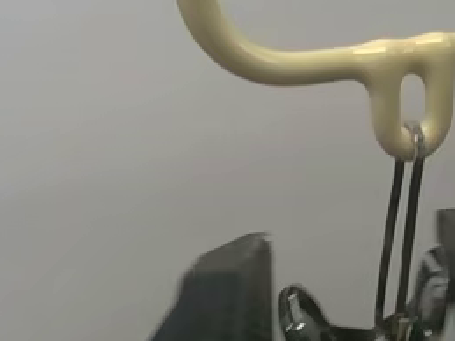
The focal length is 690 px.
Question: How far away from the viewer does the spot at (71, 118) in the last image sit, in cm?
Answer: 67.9

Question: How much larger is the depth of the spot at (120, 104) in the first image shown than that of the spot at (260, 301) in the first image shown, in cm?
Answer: 59.6

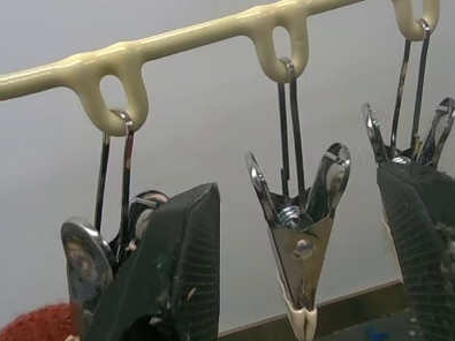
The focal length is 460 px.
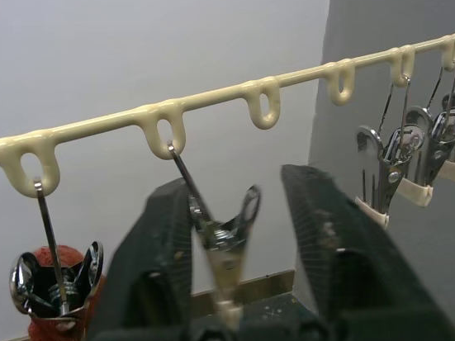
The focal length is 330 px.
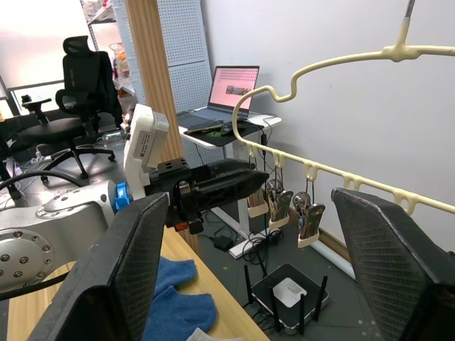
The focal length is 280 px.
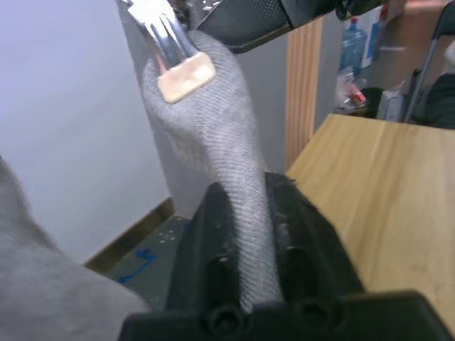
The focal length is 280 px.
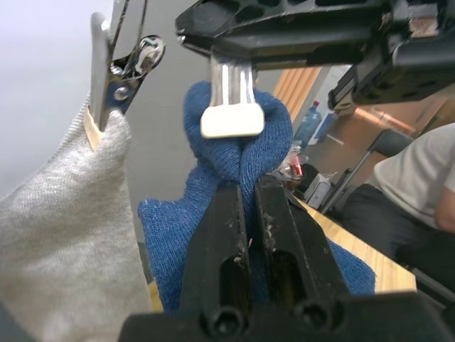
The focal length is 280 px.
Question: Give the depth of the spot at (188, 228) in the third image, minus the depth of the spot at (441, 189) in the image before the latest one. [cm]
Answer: -27.6

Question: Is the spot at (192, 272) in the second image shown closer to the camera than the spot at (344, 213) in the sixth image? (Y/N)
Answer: Y

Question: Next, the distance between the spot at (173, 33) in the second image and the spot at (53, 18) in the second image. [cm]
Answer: 53.7

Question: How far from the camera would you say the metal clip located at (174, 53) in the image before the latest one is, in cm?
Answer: 9.7

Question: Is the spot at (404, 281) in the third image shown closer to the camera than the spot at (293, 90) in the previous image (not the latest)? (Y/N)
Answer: Y

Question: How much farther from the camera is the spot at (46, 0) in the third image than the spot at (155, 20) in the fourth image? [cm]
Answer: 10.0

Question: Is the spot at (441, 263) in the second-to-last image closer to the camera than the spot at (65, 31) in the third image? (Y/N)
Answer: Y

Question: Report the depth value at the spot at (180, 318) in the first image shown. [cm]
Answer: 8.1

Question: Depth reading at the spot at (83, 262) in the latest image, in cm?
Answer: 15.2

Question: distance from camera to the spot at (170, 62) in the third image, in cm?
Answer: 64.3

